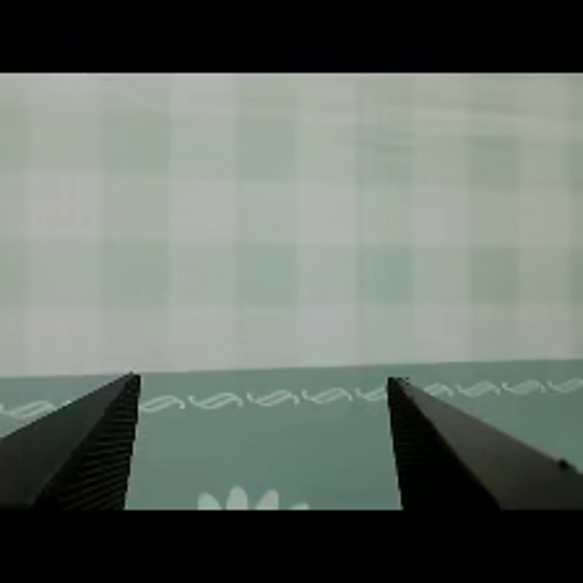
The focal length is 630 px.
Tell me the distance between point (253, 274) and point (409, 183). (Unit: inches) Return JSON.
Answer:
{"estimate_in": 4.7}
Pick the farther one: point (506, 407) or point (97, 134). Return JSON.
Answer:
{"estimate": "point (506, 407)"}
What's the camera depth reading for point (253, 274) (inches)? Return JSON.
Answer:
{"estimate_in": 14.7}
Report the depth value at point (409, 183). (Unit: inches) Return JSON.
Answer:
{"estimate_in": 15.8}
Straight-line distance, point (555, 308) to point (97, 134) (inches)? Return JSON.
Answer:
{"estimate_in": 12.4}
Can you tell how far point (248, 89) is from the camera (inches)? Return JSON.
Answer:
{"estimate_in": 14.8}
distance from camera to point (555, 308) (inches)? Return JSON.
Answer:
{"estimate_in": 16.7}
